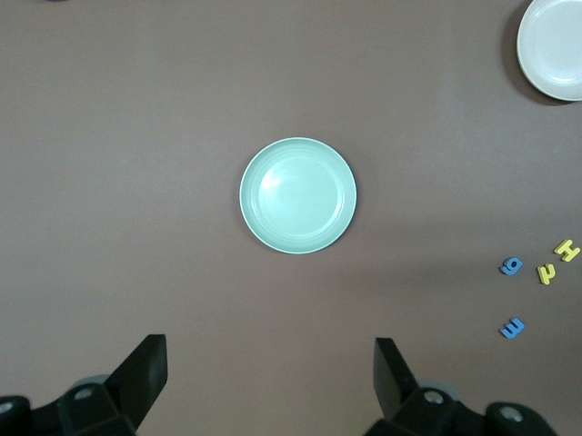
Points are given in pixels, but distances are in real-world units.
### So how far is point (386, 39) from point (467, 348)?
57.3 cm

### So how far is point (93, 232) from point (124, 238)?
5.8 cm

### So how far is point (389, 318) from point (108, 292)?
52.0 cm

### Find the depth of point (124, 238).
64.0 cm

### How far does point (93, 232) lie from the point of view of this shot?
64.1 cm

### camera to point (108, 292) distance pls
64.9 cm

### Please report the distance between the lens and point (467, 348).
64.4 cm

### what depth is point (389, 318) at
64.1 cm

